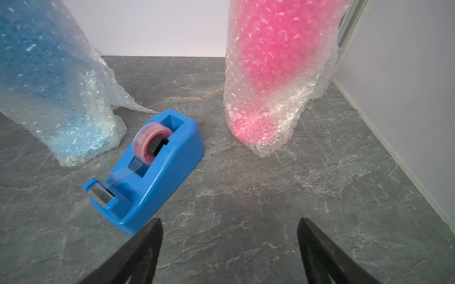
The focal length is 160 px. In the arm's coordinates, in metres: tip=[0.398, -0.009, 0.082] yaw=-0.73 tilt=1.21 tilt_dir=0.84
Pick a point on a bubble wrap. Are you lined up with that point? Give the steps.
Bubble wrap: pixel (290, 110)
Where the gripper would land if lowered vertically: (229, 252)
Gap right in the picture ≈ 0.066 m
Gap up in the picture ≈ 0.112 m
Picture right, in the arm's axes = (cos(yaw), sin(yaw)) = (cos(-0.73), sin(-0.73)) = (0.745, -0.667)
Picture up, in the arm's axes = (-sin(yaw), cos(yaw)) = (0.667, 0.745)
Move = gap right × picture right + gap up × picture up = 0.066 × (0.745, -0.667) + 0.112 × (0.667, 0.745) = (0.124, 0.039) m
New position = tip + move = (0.398, -0.009) + (0.124, 0.039) = (0.522, 0.030) m
Distance to move = √(0.124² + 0.039²) = 0.130 m
Lined up (within 0.02 m)? 0.130 ≥ 0.02, so no
